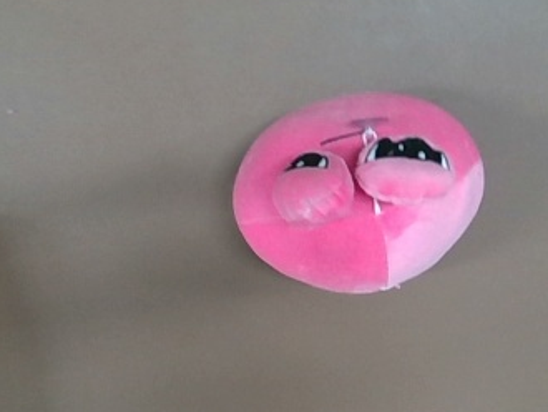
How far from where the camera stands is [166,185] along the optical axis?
585mm

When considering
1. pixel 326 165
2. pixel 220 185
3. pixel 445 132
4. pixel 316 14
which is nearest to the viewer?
pixel 326 165

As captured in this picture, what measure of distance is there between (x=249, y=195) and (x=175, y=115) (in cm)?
14.1

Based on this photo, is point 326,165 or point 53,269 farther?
point 53,269

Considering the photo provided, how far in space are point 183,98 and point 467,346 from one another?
1.110 feet

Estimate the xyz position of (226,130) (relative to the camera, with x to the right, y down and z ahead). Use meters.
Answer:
(-0.042, -0.067, 0.569)

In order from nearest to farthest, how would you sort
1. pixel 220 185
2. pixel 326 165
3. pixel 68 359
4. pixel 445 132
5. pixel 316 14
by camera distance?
pixel 326 165 < pixel 445 132 < pixel 316 14 < pixel 220 185 < pixel 68 359

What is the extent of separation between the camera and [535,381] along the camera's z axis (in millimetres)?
585

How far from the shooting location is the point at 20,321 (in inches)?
24.88

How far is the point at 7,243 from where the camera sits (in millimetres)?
616

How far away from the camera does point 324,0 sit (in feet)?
1.76

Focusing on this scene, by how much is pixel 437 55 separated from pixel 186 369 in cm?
36.9

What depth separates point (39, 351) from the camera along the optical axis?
2.089 feet

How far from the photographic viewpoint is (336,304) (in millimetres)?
591

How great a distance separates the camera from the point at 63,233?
23.91 inches

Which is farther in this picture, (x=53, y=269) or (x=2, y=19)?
(x=53, y=269)

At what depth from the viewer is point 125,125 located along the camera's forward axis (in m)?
0.58

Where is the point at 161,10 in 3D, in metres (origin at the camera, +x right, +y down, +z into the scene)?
(-0.098, -0.170, 0.553)

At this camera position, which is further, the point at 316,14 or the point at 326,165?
the point at 316,14

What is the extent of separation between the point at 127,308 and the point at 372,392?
0.25 m

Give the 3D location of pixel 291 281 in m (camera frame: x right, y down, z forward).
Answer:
(0.016, 0.069, 0.591)

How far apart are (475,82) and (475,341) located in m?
0.23

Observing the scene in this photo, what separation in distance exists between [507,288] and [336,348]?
0.531 feet
